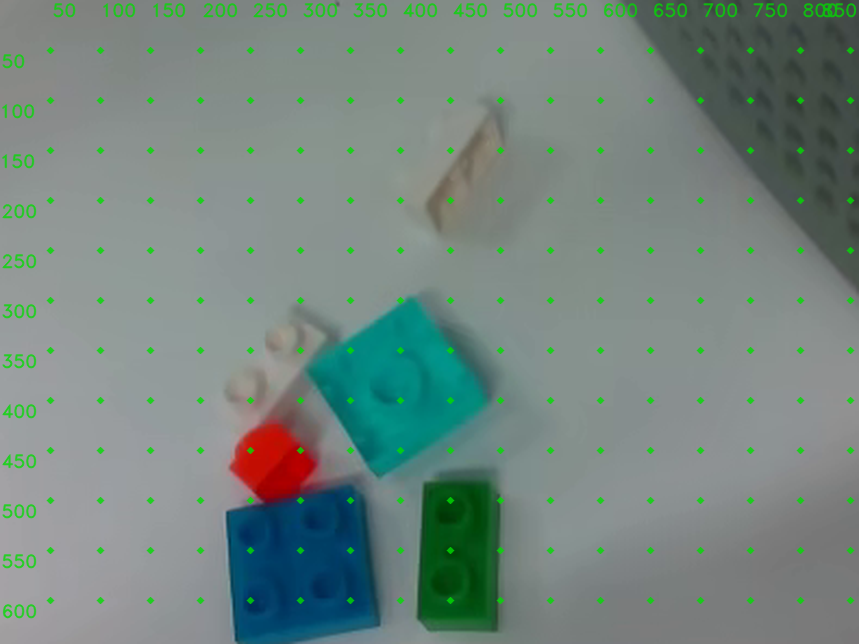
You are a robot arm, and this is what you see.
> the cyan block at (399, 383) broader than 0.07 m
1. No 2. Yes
1. No
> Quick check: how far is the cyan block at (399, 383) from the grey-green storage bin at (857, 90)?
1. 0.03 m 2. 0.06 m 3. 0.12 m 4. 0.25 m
3. 0.12 m
